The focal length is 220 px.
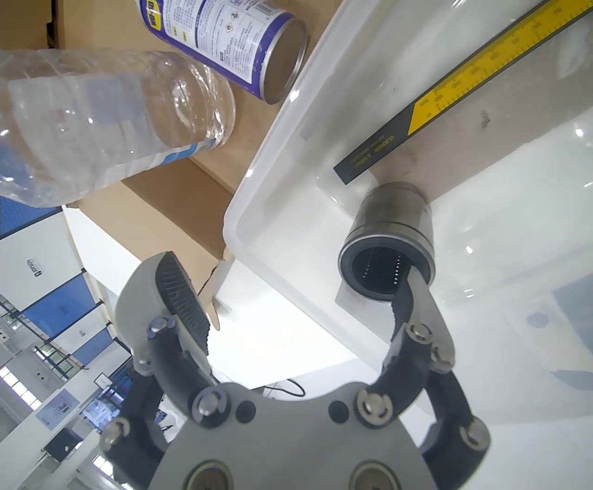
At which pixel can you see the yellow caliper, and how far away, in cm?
(463, 89), 10.9 cm

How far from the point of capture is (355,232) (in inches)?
4.95

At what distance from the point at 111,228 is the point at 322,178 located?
1.220 feet

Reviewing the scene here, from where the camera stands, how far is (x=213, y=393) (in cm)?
6.2

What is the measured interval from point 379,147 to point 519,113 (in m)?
0.075

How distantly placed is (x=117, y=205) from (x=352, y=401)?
29.7 cm

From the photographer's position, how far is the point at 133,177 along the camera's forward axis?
0.616ft

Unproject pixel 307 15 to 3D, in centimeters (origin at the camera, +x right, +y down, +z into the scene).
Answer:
(0.8, -14.0, 12.0)

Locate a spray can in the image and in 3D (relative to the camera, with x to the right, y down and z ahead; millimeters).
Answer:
(221, 41), at (-37, -110, 108)

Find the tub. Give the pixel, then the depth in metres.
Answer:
(279, 140), 0.078 metres

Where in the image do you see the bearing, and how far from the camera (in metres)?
(387, 232), 0.114 metres

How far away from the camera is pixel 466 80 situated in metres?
0.106

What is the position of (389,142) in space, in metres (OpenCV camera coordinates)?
(0.062, -0.072, 0.139)

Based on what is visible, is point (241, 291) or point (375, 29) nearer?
point (375, 29)

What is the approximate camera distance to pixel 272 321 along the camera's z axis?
1.130 ft

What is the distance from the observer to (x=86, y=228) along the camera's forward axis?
43.9 cm

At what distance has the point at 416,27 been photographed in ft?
0.346

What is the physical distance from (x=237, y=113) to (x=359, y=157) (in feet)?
0.337

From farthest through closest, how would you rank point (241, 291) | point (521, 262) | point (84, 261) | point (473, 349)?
point (84, 261) > point (241, 291) > point (473, 349) > point (521, 262)

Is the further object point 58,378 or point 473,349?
point 58,378

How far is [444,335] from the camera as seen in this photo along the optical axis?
0.086 metres
